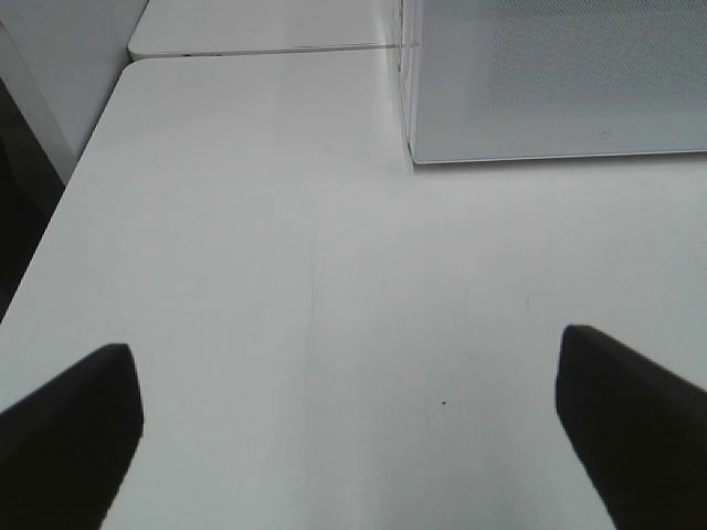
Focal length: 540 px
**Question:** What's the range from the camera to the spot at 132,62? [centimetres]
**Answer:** about 73.6cm

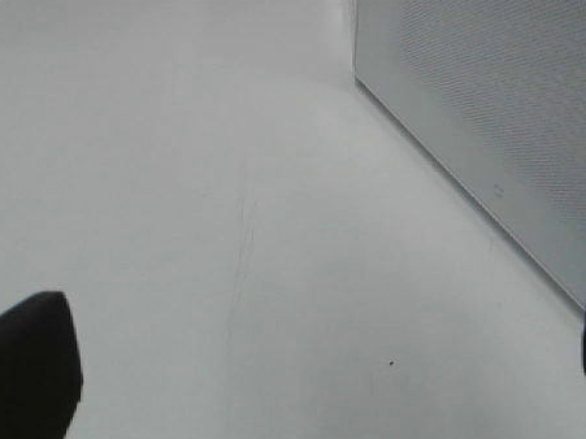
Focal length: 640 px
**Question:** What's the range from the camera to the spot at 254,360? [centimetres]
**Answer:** about 39.7cm

